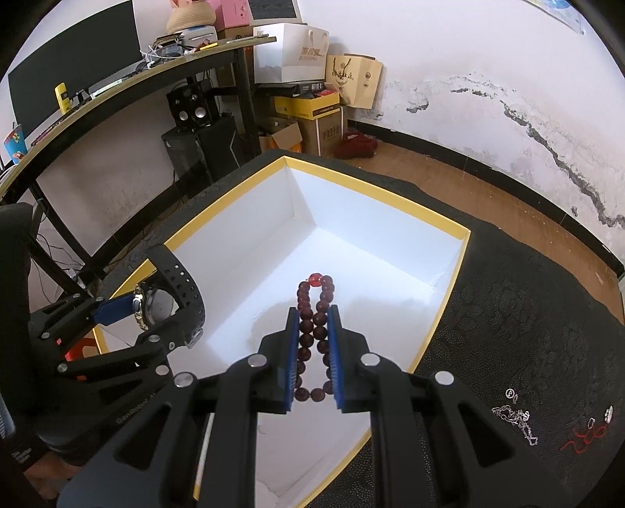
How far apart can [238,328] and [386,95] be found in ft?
5.106

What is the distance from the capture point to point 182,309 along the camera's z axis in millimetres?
152

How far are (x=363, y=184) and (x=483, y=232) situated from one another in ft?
0.849

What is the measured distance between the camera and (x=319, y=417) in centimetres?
19.7

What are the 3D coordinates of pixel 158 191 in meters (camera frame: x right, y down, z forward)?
(-0.860, -0.357, 1.084)

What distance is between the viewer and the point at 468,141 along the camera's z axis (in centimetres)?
109.5

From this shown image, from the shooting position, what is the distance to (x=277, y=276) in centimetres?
30.8

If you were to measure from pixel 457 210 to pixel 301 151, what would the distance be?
1035 mm

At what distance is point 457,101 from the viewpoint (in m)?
0.973

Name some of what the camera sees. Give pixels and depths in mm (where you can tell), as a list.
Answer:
- red string [586, 435]
- box [437, 312]: 154 mm
- silver chain [515, 420]
- dark red bead bracelet [314, 312]
- small ring [510, 394]
- dark patterned cloth [527, 332]

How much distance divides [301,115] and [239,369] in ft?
4.178

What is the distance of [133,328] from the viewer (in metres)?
0.203

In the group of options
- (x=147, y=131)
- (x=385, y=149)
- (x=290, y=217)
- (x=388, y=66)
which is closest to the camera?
(x=290, y=217)

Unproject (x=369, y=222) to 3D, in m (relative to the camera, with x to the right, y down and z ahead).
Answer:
(0.066, -0.040, 0.278)

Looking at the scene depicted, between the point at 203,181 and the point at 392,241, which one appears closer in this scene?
the point at 392,241

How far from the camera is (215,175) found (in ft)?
3.142

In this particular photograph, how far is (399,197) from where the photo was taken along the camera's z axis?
0.226 meters

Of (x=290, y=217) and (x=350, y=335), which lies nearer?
(x=350, y=335)
